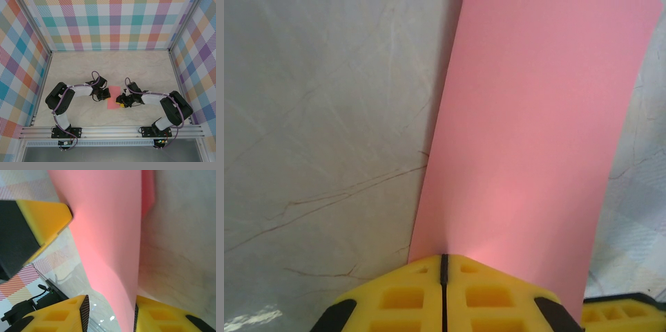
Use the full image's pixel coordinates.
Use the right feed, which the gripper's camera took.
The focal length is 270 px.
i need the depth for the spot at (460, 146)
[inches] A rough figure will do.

3

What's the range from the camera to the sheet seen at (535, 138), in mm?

94

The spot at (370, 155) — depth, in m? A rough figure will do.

0.06

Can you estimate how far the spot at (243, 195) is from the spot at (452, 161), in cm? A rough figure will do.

5

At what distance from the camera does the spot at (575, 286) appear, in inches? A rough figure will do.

7

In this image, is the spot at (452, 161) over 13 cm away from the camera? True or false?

false

